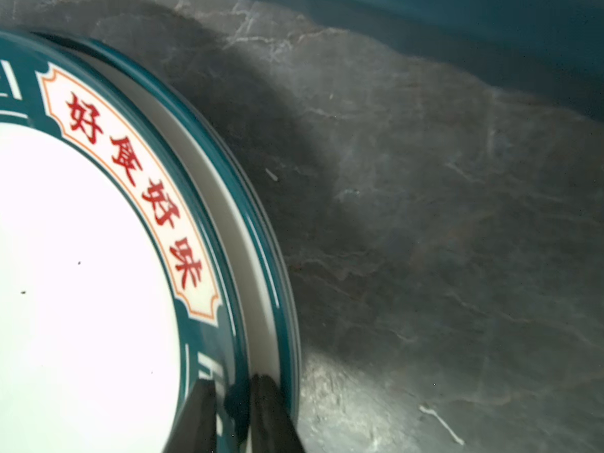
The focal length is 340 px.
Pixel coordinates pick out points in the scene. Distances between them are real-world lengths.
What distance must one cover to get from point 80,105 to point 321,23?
0.08 metres

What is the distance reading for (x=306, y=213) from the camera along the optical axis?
0.392 ft

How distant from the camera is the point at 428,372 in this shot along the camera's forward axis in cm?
12.3

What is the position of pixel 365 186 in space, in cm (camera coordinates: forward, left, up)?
(11.6, -1.9, 1.2)

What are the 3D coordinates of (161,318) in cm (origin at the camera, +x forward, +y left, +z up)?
(10.8, 4.6, -2.8)

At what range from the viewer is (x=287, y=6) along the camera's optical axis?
0.358 feet

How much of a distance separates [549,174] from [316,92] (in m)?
0.07

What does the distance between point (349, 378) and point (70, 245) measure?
0.349 ft

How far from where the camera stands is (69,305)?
11.4 centimetres

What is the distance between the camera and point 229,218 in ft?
0.29

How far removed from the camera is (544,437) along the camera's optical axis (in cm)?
12.2

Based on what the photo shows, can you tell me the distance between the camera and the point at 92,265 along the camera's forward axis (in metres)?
0.11

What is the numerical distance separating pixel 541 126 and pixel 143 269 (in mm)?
123

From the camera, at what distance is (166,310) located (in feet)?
0.35

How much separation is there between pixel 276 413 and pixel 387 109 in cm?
8.6

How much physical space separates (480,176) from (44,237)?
0.475ft

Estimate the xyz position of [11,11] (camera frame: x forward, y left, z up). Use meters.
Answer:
(0.120, 0.125, 0.088)

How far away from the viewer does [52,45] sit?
0.08 meters
